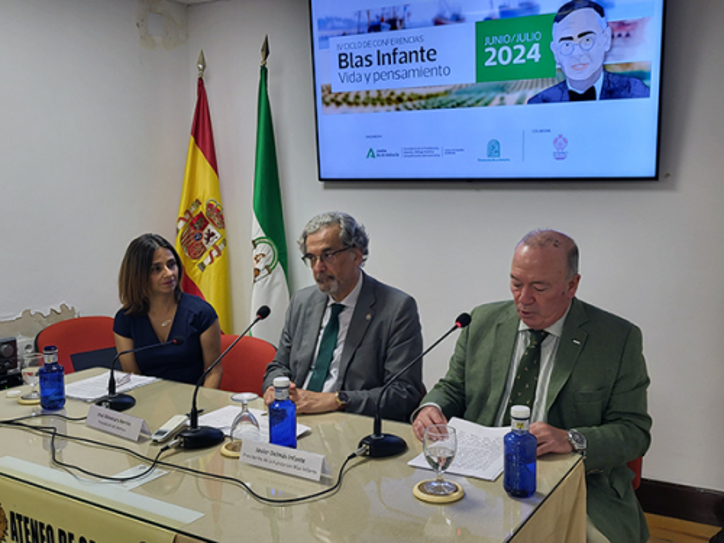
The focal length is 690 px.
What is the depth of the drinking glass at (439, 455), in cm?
161.3
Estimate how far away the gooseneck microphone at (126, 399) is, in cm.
238.5
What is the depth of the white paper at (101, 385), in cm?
264.4
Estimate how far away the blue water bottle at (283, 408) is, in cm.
190.9
